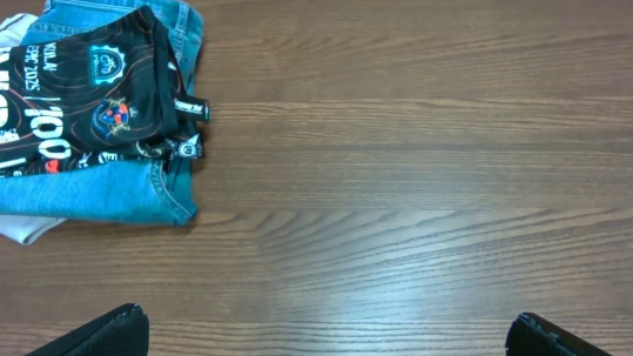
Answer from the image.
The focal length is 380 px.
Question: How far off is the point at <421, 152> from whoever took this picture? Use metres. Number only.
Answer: 0.469

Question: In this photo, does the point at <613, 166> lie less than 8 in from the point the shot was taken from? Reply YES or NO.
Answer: NO

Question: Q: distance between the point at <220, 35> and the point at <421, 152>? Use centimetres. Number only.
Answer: 34.6

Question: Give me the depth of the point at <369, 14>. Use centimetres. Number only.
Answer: 59.3

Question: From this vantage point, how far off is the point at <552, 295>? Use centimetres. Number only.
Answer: 37.9

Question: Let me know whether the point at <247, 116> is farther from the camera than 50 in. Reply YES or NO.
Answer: NO

